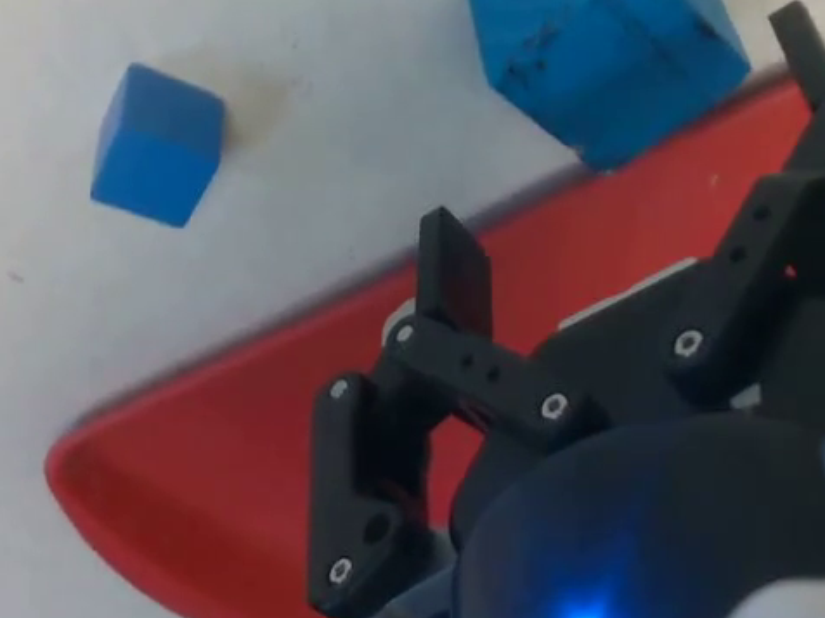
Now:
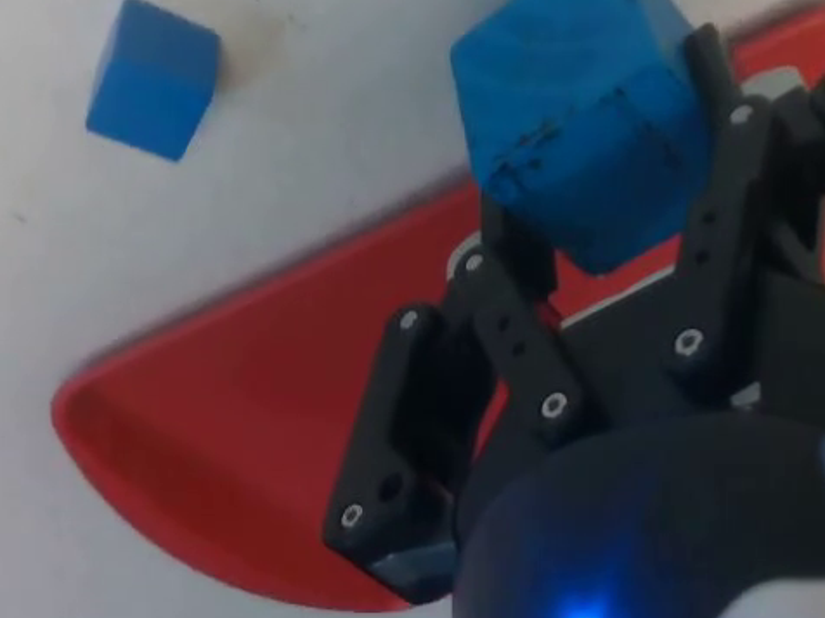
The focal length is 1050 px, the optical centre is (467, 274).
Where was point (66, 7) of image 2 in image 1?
[69, 74]
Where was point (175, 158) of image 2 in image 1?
[181, 223]
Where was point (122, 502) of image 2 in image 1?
[118, 560]
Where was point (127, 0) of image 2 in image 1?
[131, 68]
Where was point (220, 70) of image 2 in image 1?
[226, 133]
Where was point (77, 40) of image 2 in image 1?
[79, 106]
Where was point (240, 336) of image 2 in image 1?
[239, 391]
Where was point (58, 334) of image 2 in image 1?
[53, 394]
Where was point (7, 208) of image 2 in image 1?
[5, 271]
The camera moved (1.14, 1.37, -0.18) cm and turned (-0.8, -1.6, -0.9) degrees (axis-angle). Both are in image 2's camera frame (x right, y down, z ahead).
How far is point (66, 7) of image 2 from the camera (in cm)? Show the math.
Same point in image 1: (69, 74)
Lens distortion: small
Corrected for the turn = (69, 74) rotated by (0.8, 1.6, 0.9) degrees = (104, 55)
Shift in y = 55 - 7 = 48 px
Pixels from centre = 55 - 274 = -219 px
Depth = (focal length * move down - pixels from centre * move ahead) / shift = (1050 * 1.37 - (-219) * (-0.18)) / 48 = (1438.5 - 39.42) / 48 = 1399.08 / 48 = 29.1 cm
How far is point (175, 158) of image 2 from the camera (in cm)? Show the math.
Same point in image 1: (181, 223)
Lens distortion: small
Corrected for the turn = (181, 223) rotated by (0.8, 1.6, 0.9) degrees = (213, 204)
Shift in y = 204 - 158 = 46 px
Pixels from centre = 204 - 274 = -70 px
Depth = (focal length * move down - pixels from centre * move ahead) / shift = (1050 * 1.37 - (-70) * (-0.18)) / 46 = (1438.5 - 12.6) / 46 = 1425.9 / 46 = 31.0 cm
